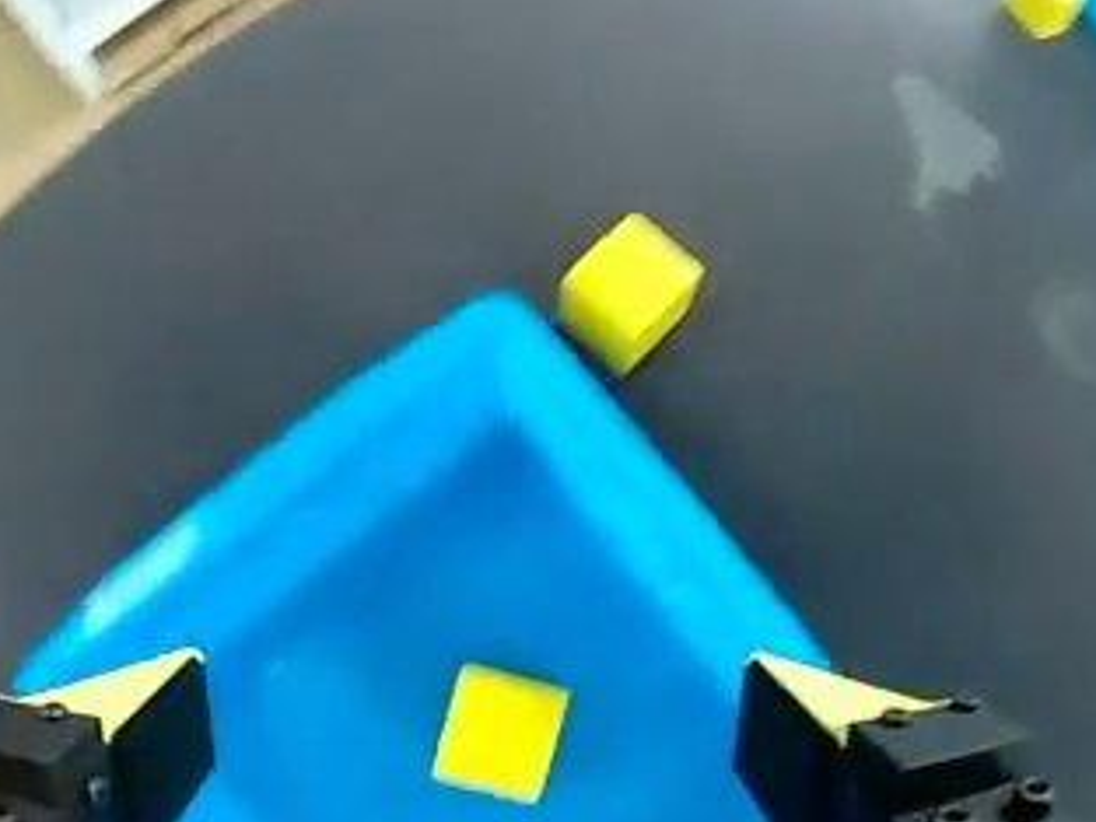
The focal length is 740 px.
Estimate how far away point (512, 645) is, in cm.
21.8
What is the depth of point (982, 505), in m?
0.21
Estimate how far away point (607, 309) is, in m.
0.22
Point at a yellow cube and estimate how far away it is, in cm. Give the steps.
Location: (635, 278)
Edges: (588, 251), (667, 330)
Apparent size = sqrt((667 - 588)**2 + (330 - 251)**2) = 112 px
Physical size ~ 3.4 cm
Depth = focal length * physical size / apparent size = 740 * 3.4 / 112 = 22.5 cm
